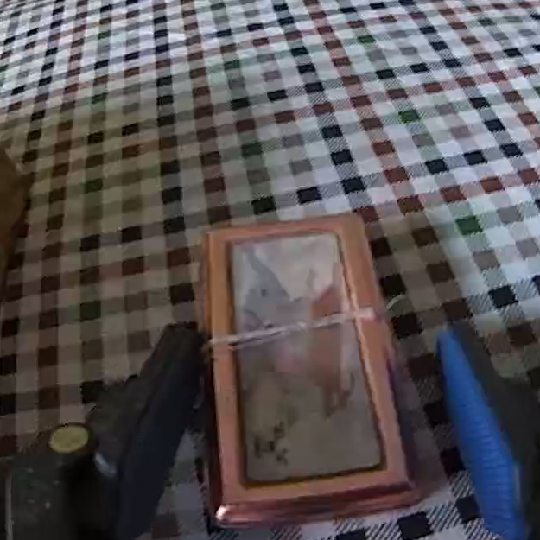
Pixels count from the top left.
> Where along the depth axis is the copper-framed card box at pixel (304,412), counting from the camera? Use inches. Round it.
Roughly 4 in from the viewpoint.
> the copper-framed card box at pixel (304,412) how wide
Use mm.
Just about 39 mm.
